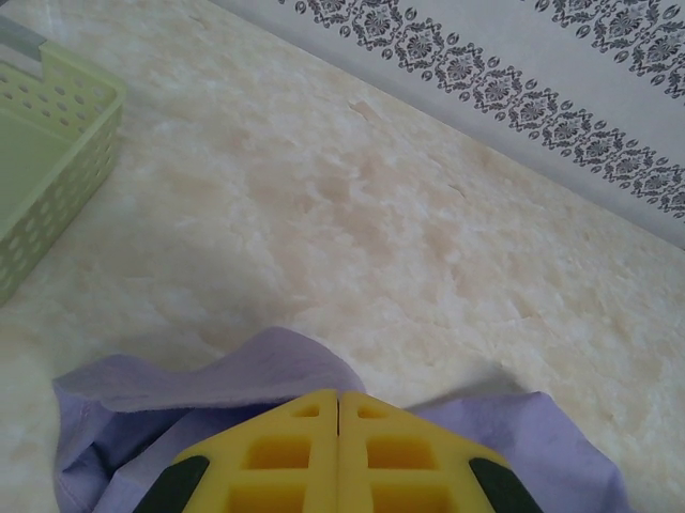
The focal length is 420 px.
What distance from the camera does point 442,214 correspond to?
49.9cm

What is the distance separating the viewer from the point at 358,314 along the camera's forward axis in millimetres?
389

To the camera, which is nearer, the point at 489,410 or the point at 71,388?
the point at 71,388

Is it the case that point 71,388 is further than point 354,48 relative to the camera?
No

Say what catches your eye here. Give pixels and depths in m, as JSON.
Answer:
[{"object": "table", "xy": [353, 214], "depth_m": 0.443}, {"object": "basket", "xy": [43, 160], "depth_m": 0.331}]

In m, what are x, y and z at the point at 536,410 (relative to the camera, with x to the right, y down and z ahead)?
(0.169, 0.127, 0.350)

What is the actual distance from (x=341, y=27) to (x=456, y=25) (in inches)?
5.37

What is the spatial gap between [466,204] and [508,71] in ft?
0.580

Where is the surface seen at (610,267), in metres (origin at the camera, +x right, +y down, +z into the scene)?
(0.391, 0.011, 0.592)

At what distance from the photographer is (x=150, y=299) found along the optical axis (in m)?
0.321

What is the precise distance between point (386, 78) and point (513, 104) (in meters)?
0.173

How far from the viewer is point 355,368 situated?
0.364 metres

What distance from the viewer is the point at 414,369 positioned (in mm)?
387

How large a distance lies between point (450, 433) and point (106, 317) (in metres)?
0.296

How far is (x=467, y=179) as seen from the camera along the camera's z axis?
550 millimetres

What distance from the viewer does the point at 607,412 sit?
46.2 centimetres

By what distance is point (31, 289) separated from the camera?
291 mm

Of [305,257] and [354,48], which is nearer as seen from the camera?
[305,257]
